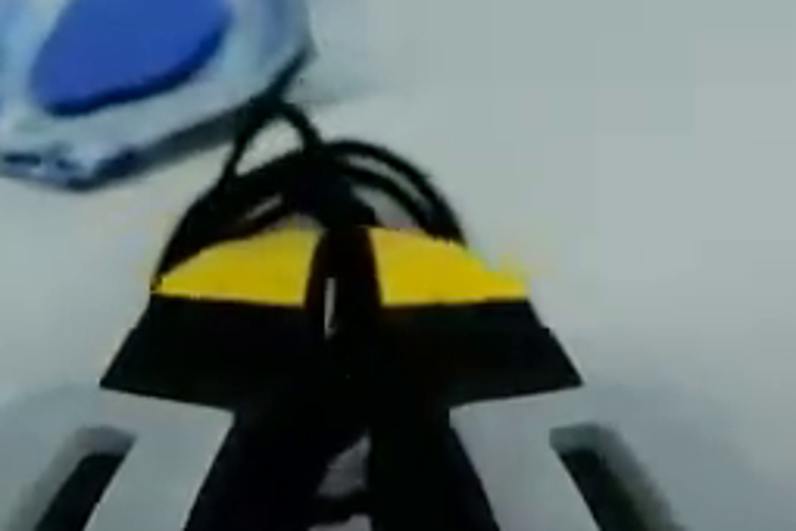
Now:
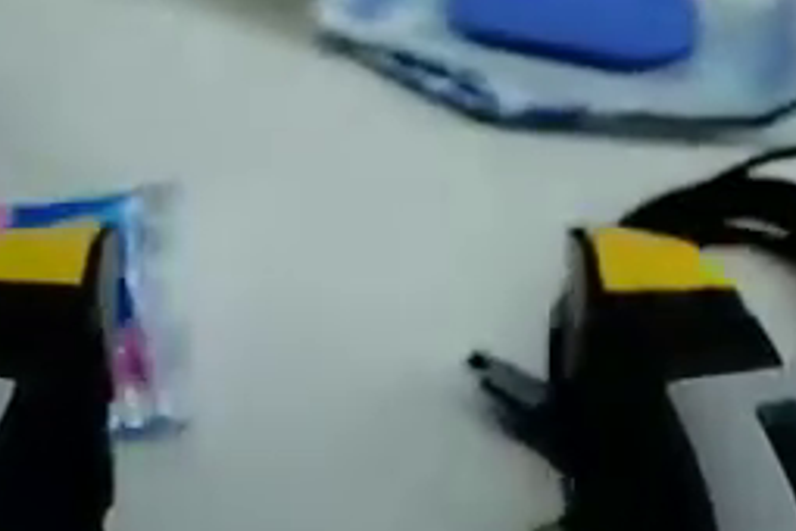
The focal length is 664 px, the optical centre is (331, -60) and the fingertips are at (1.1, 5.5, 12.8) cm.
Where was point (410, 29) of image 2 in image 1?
[12, 128]
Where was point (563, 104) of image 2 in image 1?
[121, 149]
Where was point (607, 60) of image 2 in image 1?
[156, 83]
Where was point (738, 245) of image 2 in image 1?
[261, 229]
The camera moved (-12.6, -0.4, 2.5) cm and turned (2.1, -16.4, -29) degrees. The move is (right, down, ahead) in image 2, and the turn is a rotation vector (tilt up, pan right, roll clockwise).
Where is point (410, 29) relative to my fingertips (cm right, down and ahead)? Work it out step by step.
In image 1: (12, 128)
Lens distortion: too large to triangulate
Depth: about 28.3 cm
Right of the camera = (x - centre x) * depth / focal length = (410 - 331) * 28.3 / 664 = 3.4 cm
Down from the camera = (y - centre y) * depth / focal length = (29 - (-60)) * 28.3 / 664 = 3.8 cm
Offset = (right, down, depth) - fingertips = (3.4, 3.8, 28.3) - (1.1, 5.5, 12.8) = (2.3, -1.7, 15.5) cm
Between the fingers? no
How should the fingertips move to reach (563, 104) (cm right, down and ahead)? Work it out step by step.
In image 1: (121, 149)
Lens distortion: too large to triangulate
Depth: about 22.1 cm
Right of the camera: about 8.2 cm
Down from the camera: about 5.8 cm
Offset = (right, down, depth) - fingertips = (8.2, 5.8, 22.1) - (1.1, 5.5, 12.8) = (7.1, 0.3, 9.3) cm
Between the fingers? no
